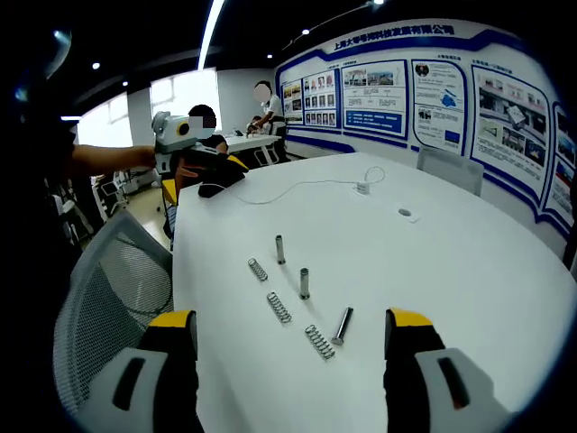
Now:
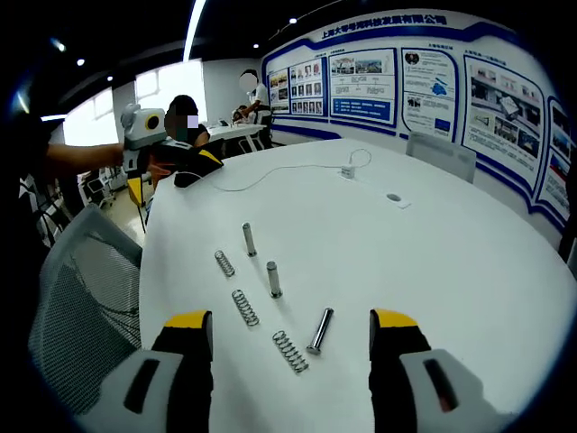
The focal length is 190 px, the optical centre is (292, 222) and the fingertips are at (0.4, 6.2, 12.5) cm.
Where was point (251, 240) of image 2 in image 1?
[281, 250]
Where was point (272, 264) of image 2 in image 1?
[305, 270]
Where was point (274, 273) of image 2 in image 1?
[305, 278]
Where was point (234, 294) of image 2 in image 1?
[269, 296]
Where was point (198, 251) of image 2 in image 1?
[231, 258]
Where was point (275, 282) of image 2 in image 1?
[305, 286]
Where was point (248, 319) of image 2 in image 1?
[282, 317]
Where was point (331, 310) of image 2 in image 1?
[351, 309]
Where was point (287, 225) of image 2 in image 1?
[311, 237]
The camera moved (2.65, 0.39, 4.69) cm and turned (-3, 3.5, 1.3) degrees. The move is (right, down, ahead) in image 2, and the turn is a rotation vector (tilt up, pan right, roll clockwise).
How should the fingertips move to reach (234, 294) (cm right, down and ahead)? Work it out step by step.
In image 1: (269, 296)
Lens distortion: too large to triangulate
Depth ≈ 23.7 cm
Right of the camera ≈ -7.7 cm
Down from the camera ≈ 9.7 cm
Offset = (right, down, depth) − fingertips = (-7.7, 9.7, 23.7) − (0.4, 6.2, 12.5) = (-8.1, 3.5, 11.2) cm
Would the fingertips close on that exact spot? no
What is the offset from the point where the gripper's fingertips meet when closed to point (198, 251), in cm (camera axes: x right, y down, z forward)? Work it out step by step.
In image 1: (231, 258)
Lens distortion: too large to triangulate
Depth ≈ 31.4 cm
Right of the camera ≈ -16.9 cm
Down from the camera ≈ 5.2 cm
Offset = (right, down, depth) − fingertips = (-16.9, 5.2, 31.4) − (0.4, 6.2, 12.5) = (-17.3, -1.0, 18.9) cm
Would the fingertips close on that exact spot? no
